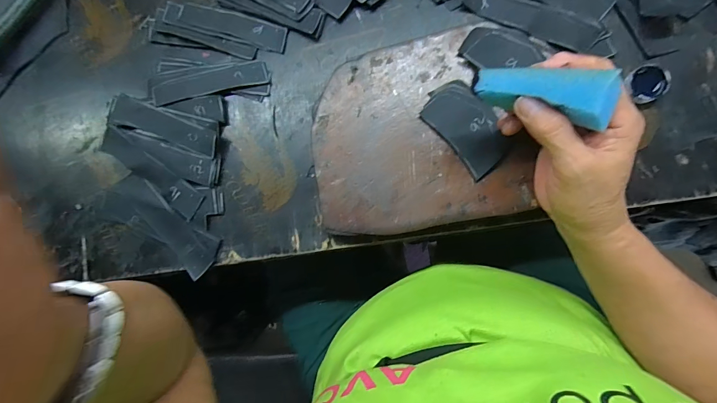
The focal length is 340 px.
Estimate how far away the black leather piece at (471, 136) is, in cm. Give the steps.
Edge pixels: (435, 88), (499, 162)
Actual size ≈ 8.6 cm
Size in the image = √((499 - 435)² + (162 - 88)²) = 98 px
Depth = focal length × actual size / size in the image = 340 × 8.6 / 98 = 29.8 cm
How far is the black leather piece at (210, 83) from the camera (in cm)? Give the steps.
Edge pixels: (152, 94), (267, 70)
Actual size ≈ 12.4 cm
Size in the image = √((267 - 152)² + (94 - 70)²) = 117 px
Depth = focal length × actual size / size in the image = 340 × 12.4 / 117 = 36.0 cm
